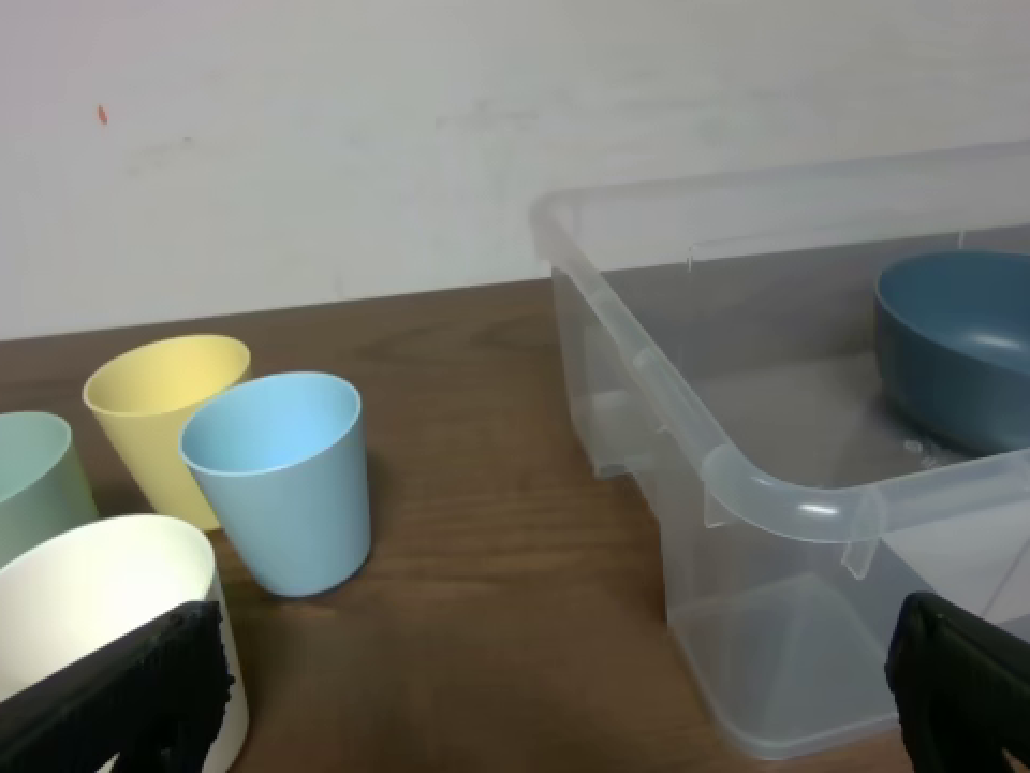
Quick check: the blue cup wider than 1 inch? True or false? true
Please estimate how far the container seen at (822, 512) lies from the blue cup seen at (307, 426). Looks like 9.7 inches.
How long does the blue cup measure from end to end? Around 4.0 inches, longest side.
